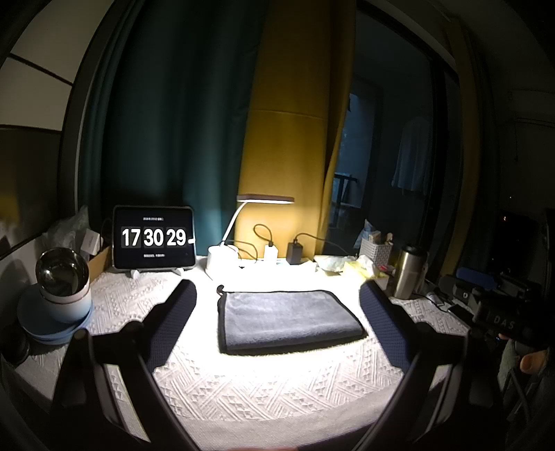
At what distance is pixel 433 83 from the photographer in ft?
3.076

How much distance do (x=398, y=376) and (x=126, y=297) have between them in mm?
596

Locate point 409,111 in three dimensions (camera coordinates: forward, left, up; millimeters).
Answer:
(1275, -1056, 896)

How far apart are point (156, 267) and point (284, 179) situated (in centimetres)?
45.7

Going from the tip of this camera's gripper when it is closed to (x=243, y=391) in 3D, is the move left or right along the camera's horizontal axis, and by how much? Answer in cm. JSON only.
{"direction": "left", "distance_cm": 4.9}

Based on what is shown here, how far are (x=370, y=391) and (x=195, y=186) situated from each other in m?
0.666

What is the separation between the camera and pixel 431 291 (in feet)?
1.783

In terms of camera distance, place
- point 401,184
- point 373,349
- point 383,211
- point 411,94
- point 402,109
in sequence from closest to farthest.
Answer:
point 373,349 < point 411,94 < point 402,109 < point 401,184 < point 383,211

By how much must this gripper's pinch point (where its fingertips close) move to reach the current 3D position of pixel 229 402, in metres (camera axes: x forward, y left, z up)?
(0.089, 0.067, -0.221)

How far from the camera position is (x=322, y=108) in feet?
1.894

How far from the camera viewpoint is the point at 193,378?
246 mm

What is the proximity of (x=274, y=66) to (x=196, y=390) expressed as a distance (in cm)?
79.9

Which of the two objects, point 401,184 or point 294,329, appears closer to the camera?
point 294,329

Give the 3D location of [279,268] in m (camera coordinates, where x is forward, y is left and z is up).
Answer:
(0.660, -0.010, -0.140)

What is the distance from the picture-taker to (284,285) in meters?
0.599

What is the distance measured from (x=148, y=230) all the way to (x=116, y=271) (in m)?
0.156

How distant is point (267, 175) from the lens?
24.85 inches

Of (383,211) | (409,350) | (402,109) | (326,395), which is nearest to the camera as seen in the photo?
(409,350)

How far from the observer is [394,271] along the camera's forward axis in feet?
2.227

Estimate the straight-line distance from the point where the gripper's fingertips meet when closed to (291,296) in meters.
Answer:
0.432

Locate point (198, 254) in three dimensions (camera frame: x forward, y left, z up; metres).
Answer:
(0.674, 0.261, -0.100)

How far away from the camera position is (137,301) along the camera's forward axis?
38.4cm

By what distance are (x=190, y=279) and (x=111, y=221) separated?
0.281 meters

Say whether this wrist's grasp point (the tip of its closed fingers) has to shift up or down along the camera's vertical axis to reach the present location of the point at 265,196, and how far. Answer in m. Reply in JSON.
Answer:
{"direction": "up", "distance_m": 0.094}

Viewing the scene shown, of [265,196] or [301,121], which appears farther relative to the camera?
[301,121]

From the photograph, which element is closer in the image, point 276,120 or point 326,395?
point 326,395

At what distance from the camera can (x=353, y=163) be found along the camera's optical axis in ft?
6.711
